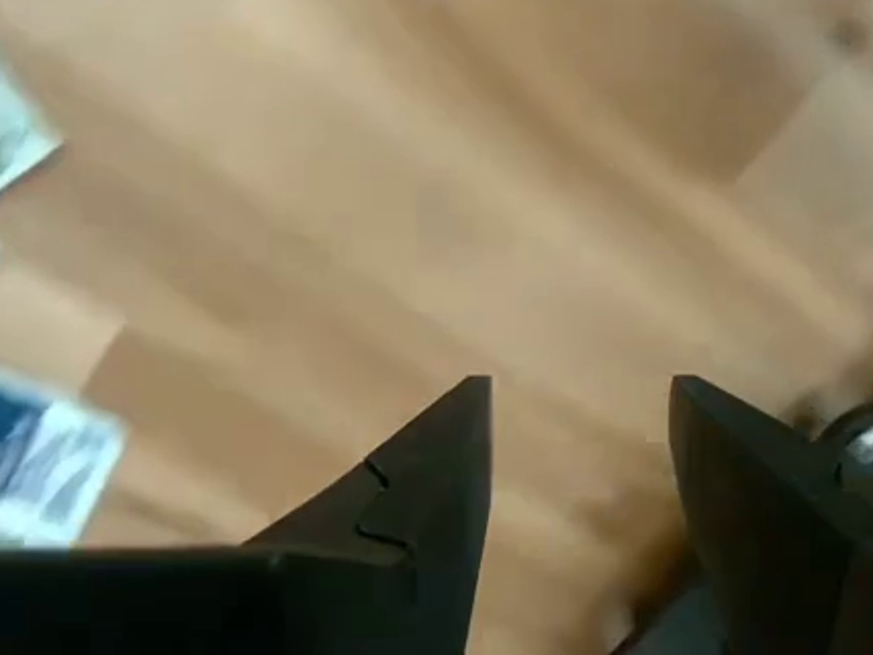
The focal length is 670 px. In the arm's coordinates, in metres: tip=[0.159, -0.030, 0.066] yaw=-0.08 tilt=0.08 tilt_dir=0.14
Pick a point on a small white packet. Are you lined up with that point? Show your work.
Small white packet: pixel (17, 451)
Going straight down, the gripper lands at: (544, 256)
Error right in the picture ≈ -0.150 m
Error up in the picture ≈ -0.052 m
Picture right, in the arm's axes = (cos(yaw), sin(yaw)) = (cos(-0.08), sin(-0.08)) = (0.997, -0.080)
Picture up, in the arm's axes = (-sin(yaw), cos(yaw)) = (0.080, 0.997)
Move = error right × picture right + error up × picture up = -0.150 × (0.997, -0.080) + (-0.052) × (0.080, 0.997) = (-0.154, -0.040) m
New position = tip + move = (0.159, -0.030) + (-0.154, -0.040) = (0.005, -0.070) m
Distance to move = √((-0.154)² + (-0.040)²) = 0.159 m
Lined up (within 0.02 m)? 0.159 ≥ 0.02, so no
